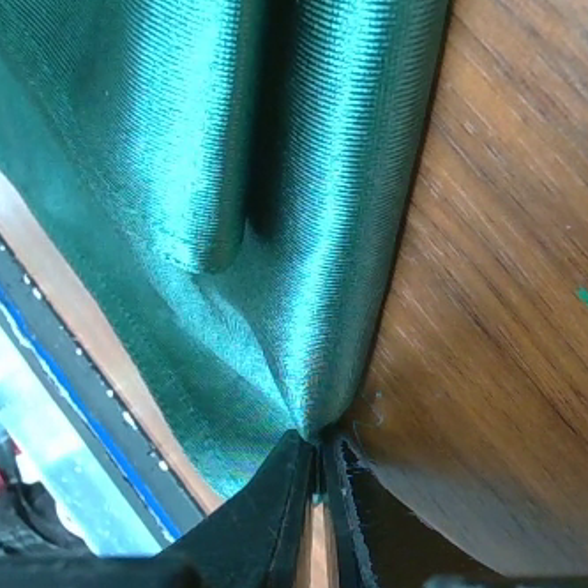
Query: What's the approach-axis offset to the cloth @ 198,96 from the fingertips, in cm?
Result: 0.8 cm.
Query: State whether the cloth @ 198,96 appears left or right of the gripper.
(A) right
(B) left
Result: B
